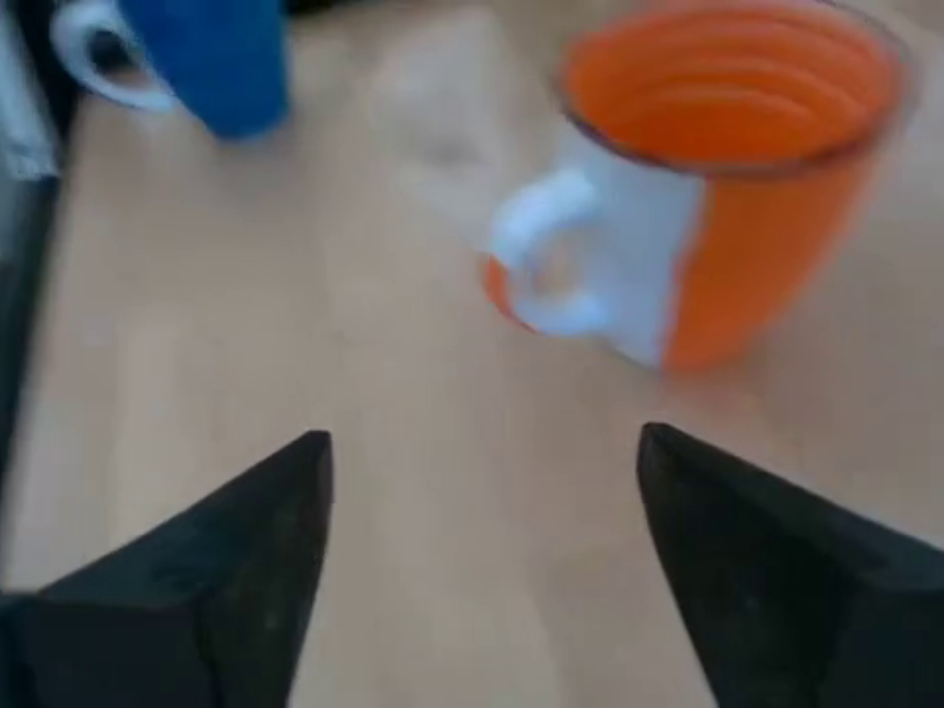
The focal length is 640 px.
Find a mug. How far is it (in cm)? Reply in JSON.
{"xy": [734, 97], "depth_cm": 20.3}
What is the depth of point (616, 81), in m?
0.199
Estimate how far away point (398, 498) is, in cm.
22.5
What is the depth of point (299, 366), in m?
0.267
